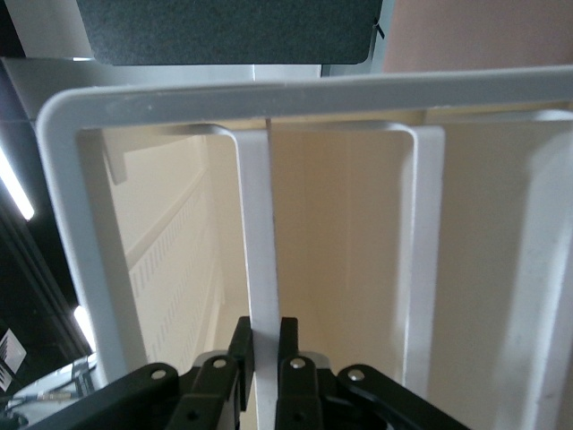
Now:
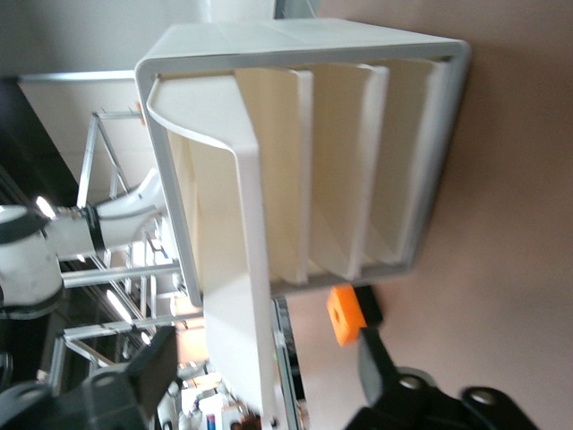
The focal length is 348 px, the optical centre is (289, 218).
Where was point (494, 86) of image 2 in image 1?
out of view
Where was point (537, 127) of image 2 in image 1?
out of view
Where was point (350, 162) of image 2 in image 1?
[492, 311]
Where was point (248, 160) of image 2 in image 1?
moved
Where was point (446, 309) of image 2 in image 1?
out of view
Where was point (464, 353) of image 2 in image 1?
out of view
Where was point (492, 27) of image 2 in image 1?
out of view
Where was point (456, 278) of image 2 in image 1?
out of view
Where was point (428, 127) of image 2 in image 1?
out of view
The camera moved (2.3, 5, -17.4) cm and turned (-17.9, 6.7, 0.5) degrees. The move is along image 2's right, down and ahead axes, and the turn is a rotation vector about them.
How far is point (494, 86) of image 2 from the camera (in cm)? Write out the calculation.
In image 1: out of view, so can't triangulate
Depth ≈ 30.0 cm
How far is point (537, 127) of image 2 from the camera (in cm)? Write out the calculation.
In image 1: out of view, so can't triangulate
Depth ≈ 26.6 cm
